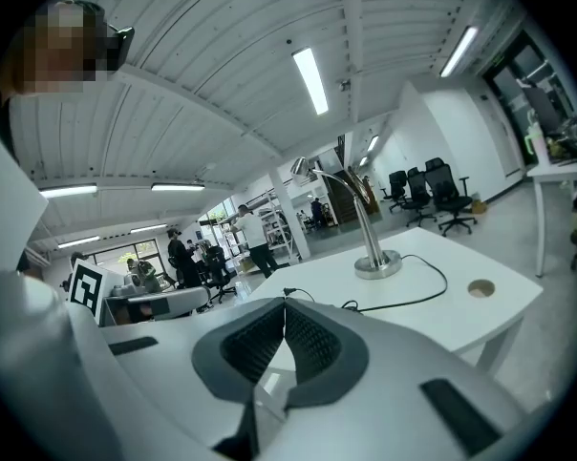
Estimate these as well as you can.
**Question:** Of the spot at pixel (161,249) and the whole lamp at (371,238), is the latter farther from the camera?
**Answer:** No.

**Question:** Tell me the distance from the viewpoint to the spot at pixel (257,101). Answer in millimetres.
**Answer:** 1758 millimetres.

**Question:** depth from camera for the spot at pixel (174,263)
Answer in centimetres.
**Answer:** 227.1 centimetres.

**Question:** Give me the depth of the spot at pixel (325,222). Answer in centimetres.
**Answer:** 489.4 centimetres.

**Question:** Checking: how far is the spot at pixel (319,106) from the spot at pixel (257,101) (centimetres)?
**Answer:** 95.1 centimetres.

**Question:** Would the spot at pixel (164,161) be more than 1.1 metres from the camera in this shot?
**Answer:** Yes.

